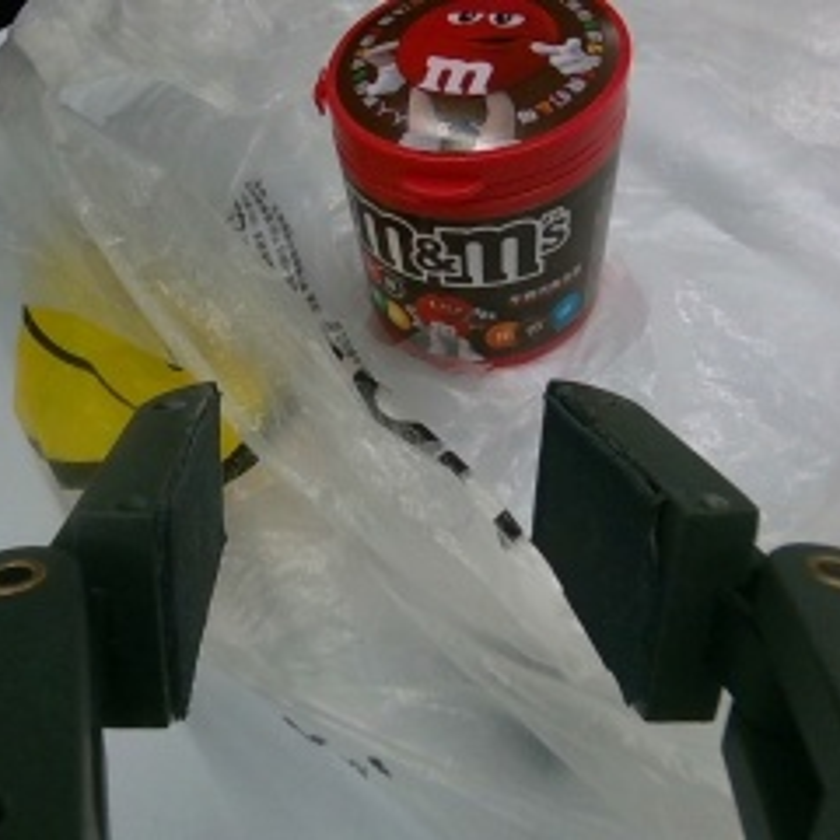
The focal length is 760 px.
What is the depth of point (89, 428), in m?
0.176
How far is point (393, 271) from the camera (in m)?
0.187
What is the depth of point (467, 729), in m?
0.163
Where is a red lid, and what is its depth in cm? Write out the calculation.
Location: (470, 89)
Opposite edges: (320, 108), (624, 108)
Size in pixels = 624 − 320 = 304 px
True size ≈ 6.3 cm
Depth = focal length × true size / size in pixels = 760 × 6.3 / 304 = 15.8 cm
